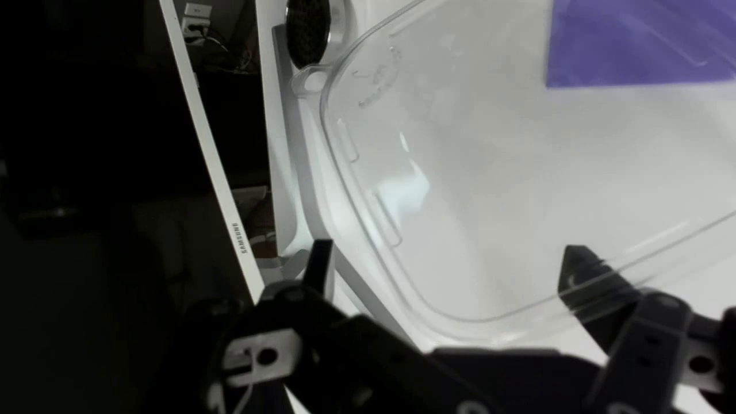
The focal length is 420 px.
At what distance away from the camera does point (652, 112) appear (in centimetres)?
22.8

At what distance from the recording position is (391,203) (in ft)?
1.37

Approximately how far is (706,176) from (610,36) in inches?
3.60

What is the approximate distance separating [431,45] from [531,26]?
9.0cm

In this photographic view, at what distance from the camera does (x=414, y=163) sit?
382mm

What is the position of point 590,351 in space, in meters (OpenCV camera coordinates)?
(0.145, 0.094, 0.279)

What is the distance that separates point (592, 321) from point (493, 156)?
0.19m

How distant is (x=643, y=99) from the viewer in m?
0.23

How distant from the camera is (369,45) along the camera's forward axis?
0.41 m

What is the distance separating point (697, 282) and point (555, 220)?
0.08 metres

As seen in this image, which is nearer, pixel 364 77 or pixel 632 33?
pixel 632 33

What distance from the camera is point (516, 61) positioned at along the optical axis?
0.29 metres

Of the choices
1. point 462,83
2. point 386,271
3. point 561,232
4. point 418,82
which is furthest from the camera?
point 386,271

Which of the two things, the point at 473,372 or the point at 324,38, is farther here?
the point at 324,38

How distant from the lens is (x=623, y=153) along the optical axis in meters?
0.24

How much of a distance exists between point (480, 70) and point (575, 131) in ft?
0.28

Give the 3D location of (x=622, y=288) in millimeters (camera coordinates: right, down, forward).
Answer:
(76, 24, 127)

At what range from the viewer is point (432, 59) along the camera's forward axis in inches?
13.57

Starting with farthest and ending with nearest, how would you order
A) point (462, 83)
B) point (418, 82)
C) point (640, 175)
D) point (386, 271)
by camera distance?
point (386, 271) → point (418, 82) → point (462, 83) → point (640, 175)

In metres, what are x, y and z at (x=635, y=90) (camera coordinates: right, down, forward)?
(0.146, -0.065, 0.233)

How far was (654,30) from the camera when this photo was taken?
0.22 m

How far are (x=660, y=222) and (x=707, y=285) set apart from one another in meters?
0.04

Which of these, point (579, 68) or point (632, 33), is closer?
point (632, 33)
